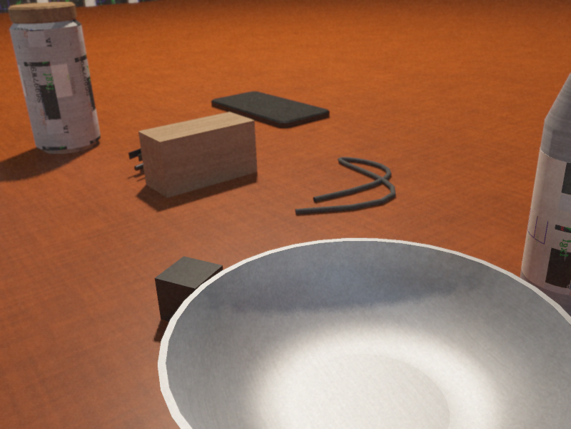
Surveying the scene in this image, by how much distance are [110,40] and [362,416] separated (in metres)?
1.370

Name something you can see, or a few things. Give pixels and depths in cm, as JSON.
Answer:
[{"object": "phone", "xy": [270, 109], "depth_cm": 70.4}, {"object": "block", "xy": [198, 153], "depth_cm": 48.2}]

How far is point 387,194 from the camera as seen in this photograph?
1.495 feet

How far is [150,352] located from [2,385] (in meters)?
0.070

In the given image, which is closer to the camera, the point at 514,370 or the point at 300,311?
the point at 514,370

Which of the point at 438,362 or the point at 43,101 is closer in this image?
the point at 438,362

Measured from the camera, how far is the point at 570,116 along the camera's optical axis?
0.270 meters

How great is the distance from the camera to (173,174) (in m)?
0.474

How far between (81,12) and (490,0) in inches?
60.91

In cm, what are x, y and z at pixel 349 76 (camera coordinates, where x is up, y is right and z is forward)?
(21.9, 10.2, 90.9)

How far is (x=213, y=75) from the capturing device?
0.958 m

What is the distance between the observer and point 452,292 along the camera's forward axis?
28.7 cm

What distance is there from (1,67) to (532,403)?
1.148m

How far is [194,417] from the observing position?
0.212 meters

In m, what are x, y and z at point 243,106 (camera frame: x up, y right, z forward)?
(0.137, -0.053, 0.722)

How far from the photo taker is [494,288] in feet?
0.895

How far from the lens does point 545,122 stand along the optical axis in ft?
0.941

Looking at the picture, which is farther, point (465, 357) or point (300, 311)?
point (300, 311)
